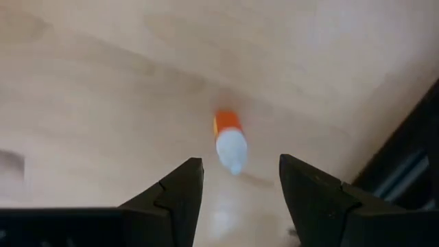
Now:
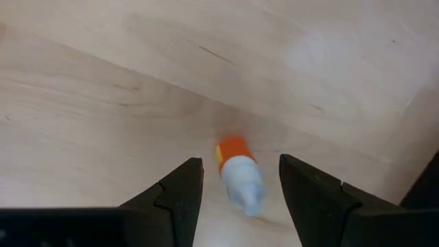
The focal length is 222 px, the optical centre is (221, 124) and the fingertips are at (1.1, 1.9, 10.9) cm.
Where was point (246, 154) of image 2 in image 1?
[235, 126]
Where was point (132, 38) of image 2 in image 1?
[145, 31]
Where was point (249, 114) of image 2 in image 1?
[241, 93]
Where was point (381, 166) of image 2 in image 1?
[349, 139]
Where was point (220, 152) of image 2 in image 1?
[216, 125]
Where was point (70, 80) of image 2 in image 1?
[93, 65]
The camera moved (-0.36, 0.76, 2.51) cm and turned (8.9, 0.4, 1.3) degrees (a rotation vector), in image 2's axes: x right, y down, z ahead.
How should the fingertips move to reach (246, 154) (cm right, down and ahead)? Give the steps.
Match in image 1: (235, 126)
Lens distortion: small
Without the rotation = (235, 126) rotated by (-8.9, -0.4, -1.3) degrees = (234, 160)
Shift in x = 234 - 246 = -12 px
Pixels from centre = 234 - 221 = 13 px
Depth = (focal length · move right - pixels from centre · move ahead) / shift = (222 · (-0.36) - 13 · 2.51) / (-12) = (-79.92 - 32.63) / (-12) = -112.55 / (-12) = 9.4 cm
Right of the camera = (x - centre x) · depth / focal length = (246 - 221) · 9.4 / 222 = 1.1 cm
Down from the camera = (y - centre y) · depth / focal length = (154 - 124) · 9.4 / 222 = 1.3 cm
Offset = (right, down, depth) - fingertips = (1.1, 1.3, 9.4) - (1.1, 1.9, 10.9) = (0.0, -0.6, -1.5) cm
Would closing now pinch that exact spot? maybe
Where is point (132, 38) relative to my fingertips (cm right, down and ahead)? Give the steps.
Match in image 1: (145, 31)
Lens distortion: small
Without the rotation = (145, 31) rotated by (-8.9, -0.4, -1.3) degrees = (145, 71)
Shift in y = 71 - 38 = 33 px
Pixels from centre = 71 - 124 = -53 px
Depth = (focal length · move down - pixels from centre · move ahead) / shift = (222 · 0.76 - (-53) · 2.51) / 33 = (168.72 - (-133.03)) / 33 = 301.75 / 33 = 9.1 cm
Right of the camera = (x - centre x) · depth / focal length = (132 - 221) · 9.1 / 222 = -3.6 cm
Down from the camera = (y - centre y) · depth / focal length = (38 - 124) · 9.1 / 222 = -3.5 cm
Offset = (right, down, depth) - fingertips = (-3.6, -3.5, 9.1) - (1.1, 1.9, 10.9) = (-4.7, -5.4, -1.8) cm
Would closing now pinch that exact spot? no
